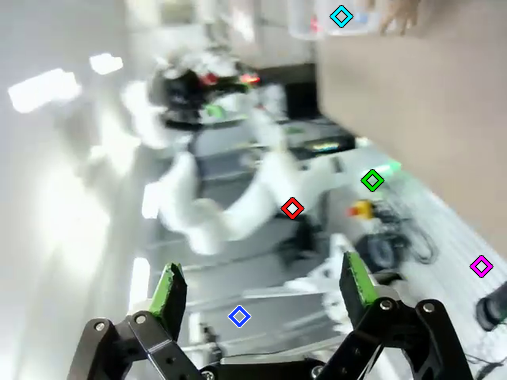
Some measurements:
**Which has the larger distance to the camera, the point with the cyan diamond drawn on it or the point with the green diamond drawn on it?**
the point with the green diamond drawn on it

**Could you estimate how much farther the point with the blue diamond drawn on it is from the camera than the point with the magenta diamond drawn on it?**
3.538 m

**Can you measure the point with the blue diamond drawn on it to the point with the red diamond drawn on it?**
3.665 m

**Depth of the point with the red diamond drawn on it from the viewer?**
0.883 m

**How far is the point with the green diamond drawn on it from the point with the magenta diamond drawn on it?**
0.464 m

